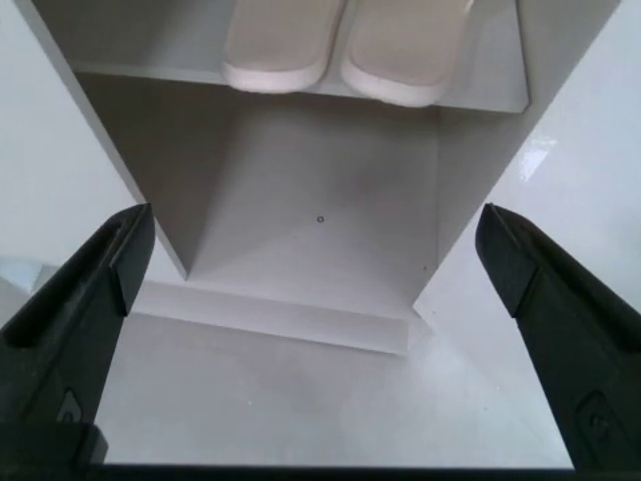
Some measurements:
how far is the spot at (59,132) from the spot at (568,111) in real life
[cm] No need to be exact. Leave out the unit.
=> 31
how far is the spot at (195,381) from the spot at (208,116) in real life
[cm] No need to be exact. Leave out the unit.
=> 37
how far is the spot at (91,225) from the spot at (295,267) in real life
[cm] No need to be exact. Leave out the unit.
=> 22
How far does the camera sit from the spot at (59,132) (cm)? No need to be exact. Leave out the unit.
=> 29
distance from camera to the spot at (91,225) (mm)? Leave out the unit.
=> 401
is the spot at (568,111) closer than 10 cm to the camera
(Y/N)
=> N
